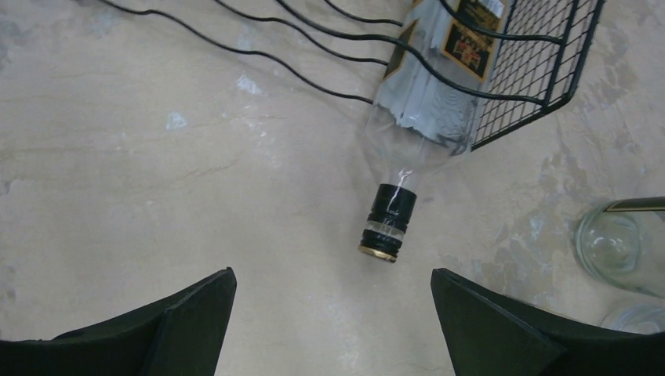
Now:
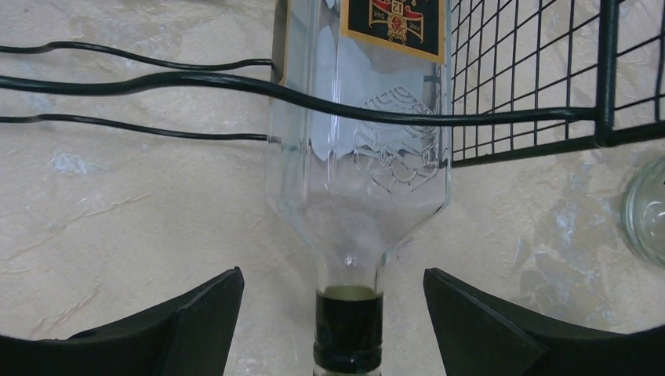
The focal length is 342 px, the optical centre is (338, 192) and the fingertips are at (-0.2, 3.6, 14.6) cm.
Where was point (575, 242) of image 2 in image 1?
[539, 241]
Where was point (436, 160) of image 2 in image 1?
[466, 130]
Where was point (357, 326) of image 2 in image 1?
[399, 203]
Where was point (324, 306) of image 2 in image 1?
[383, 188]
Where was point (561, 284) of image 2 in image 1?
[523, 266]
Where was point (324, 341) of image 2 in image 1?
[378, 207]
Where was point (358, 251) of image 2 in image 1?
[409, 167]
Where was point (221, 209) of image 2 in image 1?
[323, 140]
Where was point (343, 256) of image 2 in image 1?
[400, 168]
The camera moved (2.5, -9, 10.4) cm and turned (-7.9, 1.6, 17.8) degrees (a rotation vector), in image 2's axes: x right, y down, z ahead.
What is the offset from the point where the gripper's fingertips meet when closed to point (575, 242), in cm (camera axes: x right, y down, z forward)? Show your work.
Match in image 1: (539, 241)
Lens distortion: small
With the camera's turn undone = (539, 241) rotated by (7.9, -1.6, -17.8) degrees = (525, 133)
Parallax in y = 133 - 242 = -109 px
Pixels from centre = 133 - 192 = -59 px
Depth = (focal length * move down - pixels from centre * move ahead) / parallax = (342 * (-9) - (-59) * 10.4) / (-109) = (-3078 - (-613.6)) / (-109) = -2464.4 / (-109) = 22.6 cm
Right of the camera ≈ 15.9 cm
Down from the camera ≈ 3.4 cm
From the fingertips = (right, down, depth) - fingertips = (15.9, 3.4, 22.6) - (-0.2, 3.6, 14.6) = (16.1, -0.2, 8.0) cm
Between the fingers? no
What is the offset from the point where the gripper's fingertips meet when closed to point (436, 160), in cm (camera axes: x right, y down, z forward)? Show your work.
Match in image 1: (466, 130)
Lens distortion: small
With the camera's turn undone = (466, 130) rotated by (7.9, -1.6, -17.8) degrees = (427, 45)
Parallax in y = 45 - 160 = -115 px
Pixels from centre = 45 - 192 = -147 px
Depth = (focal length * move down - pixels from centre * move ahead) / parallax = (342 * (-9) - (-147) * 10.4) / (-115) = (-3078 - (-1528.8)) / (-115) = -1549.2 / (-115) = 13.5 cm
Right of the camera = (x - centre x) * depth / focal length = (436 - 338) * 13.5 / 342 = 3.9 cm
Down from the camera = (y - centre y) * depth / focal length = (160 - 192) * 13.5 / 342 = -1.3 cm
From the fingertips = (right, down, depth) - fingertips = (3.9, -1.3, 13.5) - (-0.2, 3.6, 14.6) = (4.1, -4.9, -1.1) cm
Between the fingers? no
